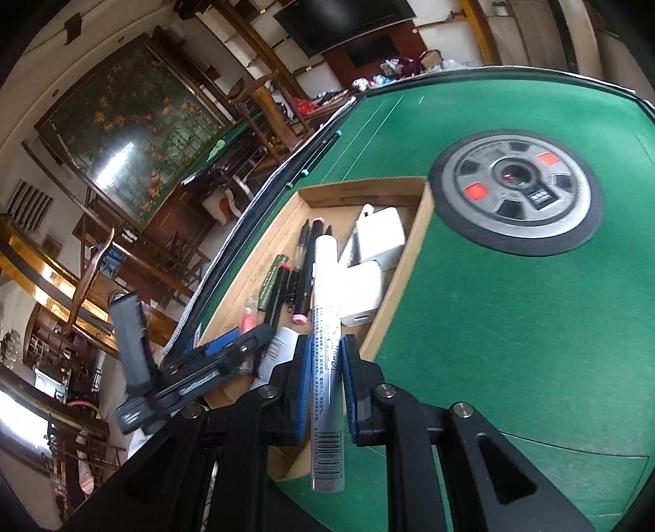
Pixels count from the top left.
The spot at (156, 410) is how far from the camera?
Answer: 136 mm
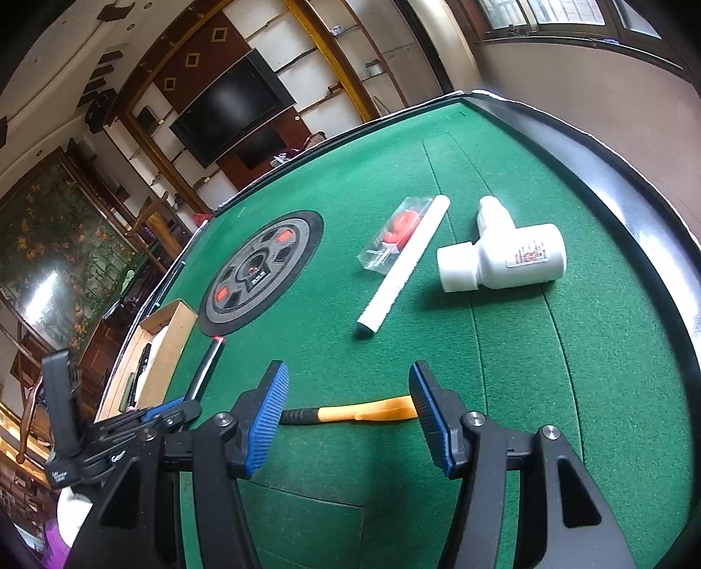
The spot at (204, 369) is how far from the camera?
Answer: 244 mm
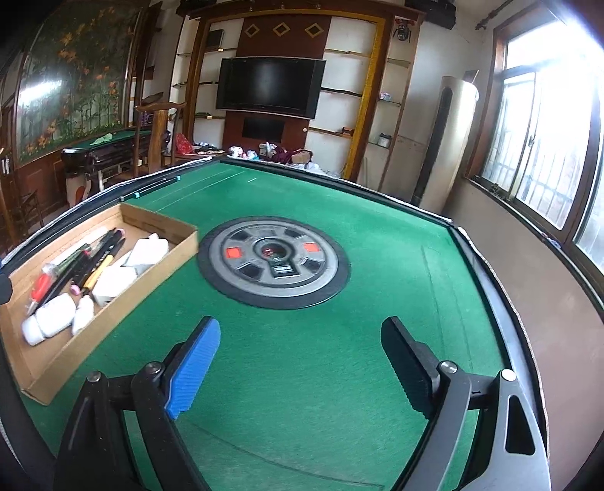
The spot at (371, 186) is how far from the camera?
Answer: 2253 mm
